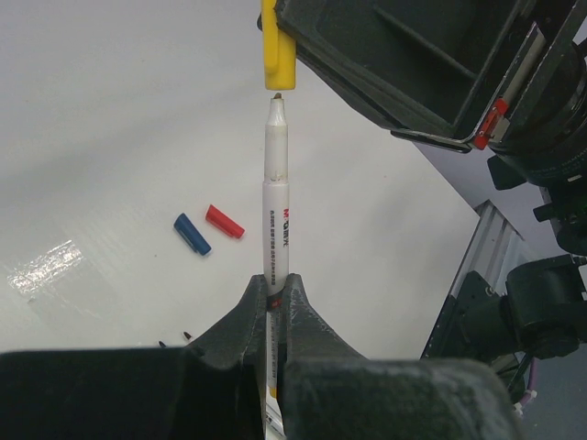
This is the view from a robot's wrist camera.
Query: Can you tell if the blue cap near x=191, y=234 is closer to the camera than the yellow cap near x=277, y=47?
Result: No
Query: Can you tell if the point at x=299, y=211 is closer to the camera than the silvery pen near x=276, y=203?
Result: No
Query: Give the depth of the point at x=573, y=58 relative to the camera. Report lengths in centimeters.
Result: 16.1
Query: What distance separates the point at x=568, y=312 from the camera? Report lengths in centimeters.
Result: 32.9
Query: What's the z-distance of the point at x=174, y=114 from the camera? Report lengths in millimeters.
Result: 381
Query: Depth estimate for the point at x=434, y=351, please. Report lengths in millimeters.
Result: 408
